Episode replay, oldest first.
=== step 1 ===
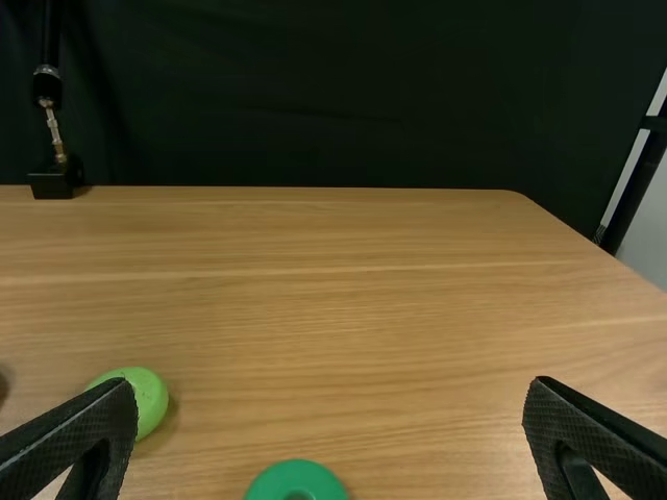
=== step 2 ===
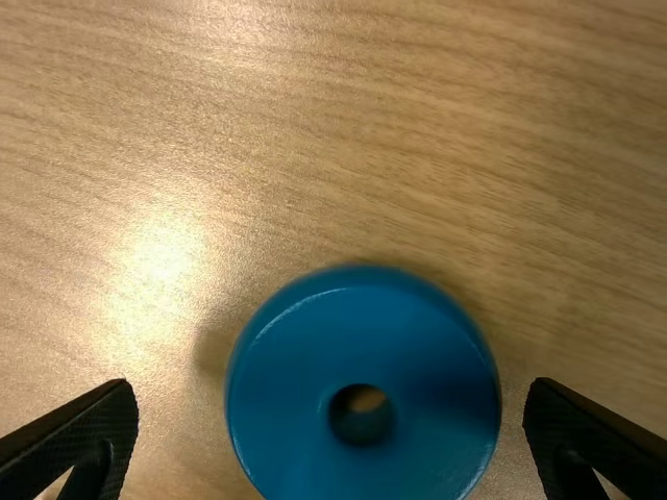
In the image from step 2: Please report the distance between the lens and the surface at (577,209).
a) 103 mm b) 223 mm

a) 103 mm

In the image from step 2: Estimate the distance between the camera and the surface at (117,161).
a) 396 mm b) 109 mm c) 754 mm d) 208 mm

b) 109 mm

